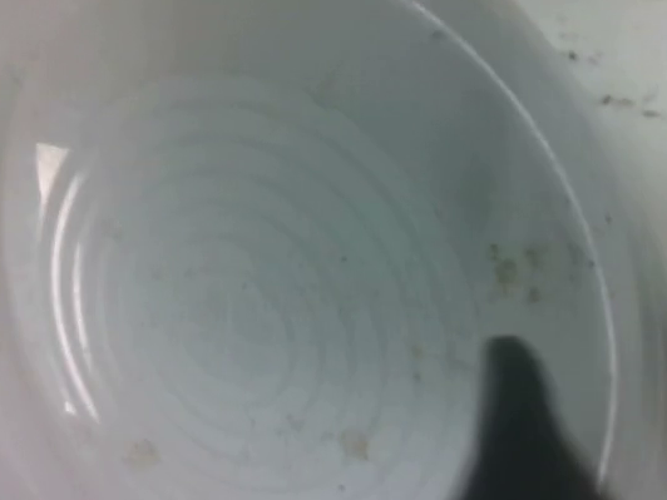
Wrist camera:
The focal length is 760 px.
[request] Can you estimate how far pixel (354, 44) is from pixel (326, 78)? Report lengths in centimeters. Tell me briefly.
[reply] From pixel (326, 78) to pixel (354, 44) it is 1 cm.
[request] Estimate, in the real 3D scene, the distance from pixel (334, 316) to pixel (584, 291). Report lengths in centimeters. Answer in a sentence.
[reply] A string stretched from pixel (334, 316) to pixel (584, 291) would measure 5 cm.
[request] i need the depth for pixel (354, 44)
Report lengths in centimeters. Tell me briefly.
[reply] In camera coordinates, pixel (354, 44) has a depth of 16 cm.
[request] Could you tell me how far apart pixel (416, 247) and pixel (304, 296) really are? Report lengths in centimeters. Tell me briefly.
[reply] distance from pixel (416, 247) to pixel (304, 296) is roughly 3 cm
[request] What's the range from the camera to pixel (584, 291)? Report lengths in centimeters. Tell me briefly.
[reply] From the lens, pixel (584, 291) is about 15 cm away.
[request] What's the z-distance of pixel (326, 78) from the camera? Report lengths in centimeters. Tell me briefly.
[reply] The camera depth at pixel (326, 78) is 16 cm.
